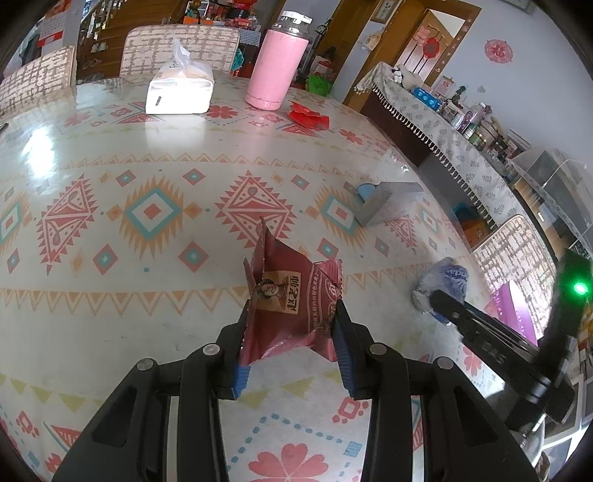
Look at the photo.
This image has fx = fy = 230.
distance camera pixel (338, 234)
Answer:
22.2 centimetres.
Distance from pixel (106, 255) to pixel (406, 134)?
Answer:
151.3 centimetres.
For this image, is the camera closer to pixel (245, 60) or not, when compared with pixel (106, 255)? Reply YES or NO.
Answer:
NO.
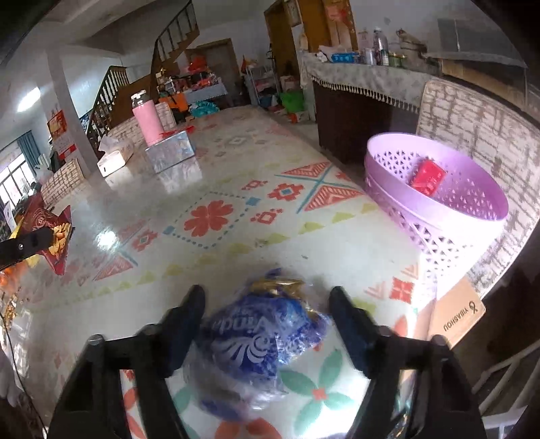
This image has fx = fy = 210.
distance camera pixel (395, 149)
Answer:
25.9 centimetres.
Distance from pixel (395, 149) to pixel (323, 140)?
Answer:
160.7 centimetres.
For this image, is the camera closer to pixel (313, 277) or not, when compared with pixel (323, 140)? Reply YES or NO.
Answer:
YES.
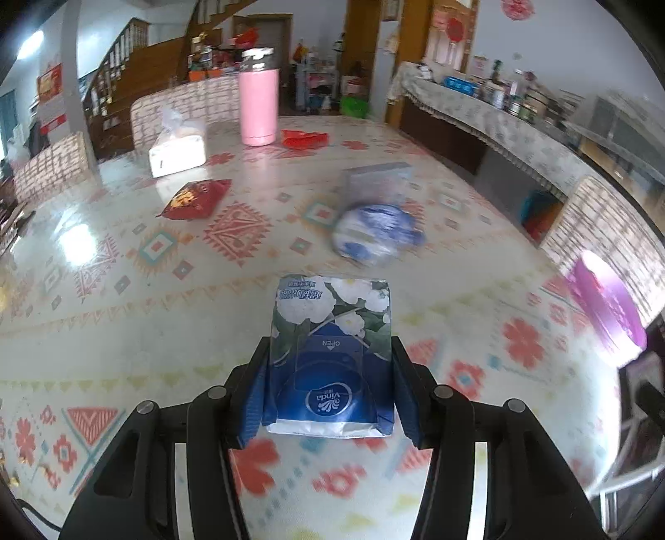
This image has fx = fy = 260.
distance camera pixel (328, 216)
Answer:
27.3 centimetres.
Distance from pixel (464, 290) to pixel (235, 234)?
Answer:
23.2 centimetres.
